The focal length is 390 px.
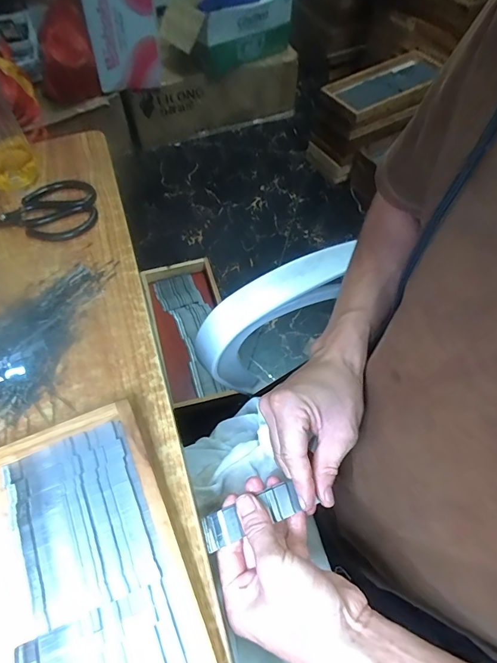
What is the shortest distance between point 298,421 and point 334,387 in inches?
1.74

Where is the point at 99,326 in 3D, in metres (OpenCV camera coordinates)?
(-0.159, -0.003, 0.393)

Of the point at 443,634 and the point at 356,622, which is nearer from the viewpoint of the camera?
the point at 356,622

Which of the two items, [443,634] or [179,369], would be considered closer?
[443,634]

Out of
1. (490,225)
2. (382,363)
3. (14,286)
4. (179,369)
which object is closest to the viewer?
(490,225)

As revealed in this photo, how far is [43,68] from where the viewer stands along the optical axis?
5.328 ft

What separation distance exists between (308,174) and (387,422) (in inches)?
62.56

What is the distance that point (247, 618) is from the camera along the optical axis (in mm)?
257

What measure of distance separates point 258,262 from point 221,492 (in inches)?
45.47

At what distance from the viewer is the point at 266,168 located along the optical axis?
177.3 centimetres

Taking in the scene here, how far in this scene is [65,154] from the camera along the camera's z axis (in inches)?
21.41

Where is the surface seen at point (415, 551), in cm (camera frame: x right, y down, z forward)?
(13.2, 17.9, 31.4)

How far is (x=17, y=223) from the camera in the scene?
1.539ft

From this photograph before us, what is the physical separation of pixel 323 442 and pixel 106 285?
0.28 m

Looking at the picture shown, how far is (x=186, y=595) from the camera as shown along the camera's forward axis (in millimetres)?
255

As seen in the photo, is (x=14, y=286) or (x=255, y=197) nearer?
(x=14, y=286)

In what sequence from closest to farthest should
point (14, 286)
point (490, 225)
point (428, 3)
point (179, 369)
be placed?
1. point (490, 225)
2. point (14, 286)
3. point (179, 369)
4. point (428, 3)

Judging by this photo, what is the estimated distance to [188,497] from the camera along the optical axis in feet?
0.99

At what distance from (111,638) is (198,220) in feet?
4.99

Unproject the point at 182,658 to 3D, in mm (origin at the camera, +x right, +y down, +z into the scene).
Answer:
(-44, 219, 234)

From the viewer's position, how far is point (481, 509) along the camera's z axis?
0.25 m

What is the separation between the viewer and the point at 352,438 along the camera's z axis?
326 mm

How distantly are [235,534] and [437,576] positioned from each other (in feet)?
0.51
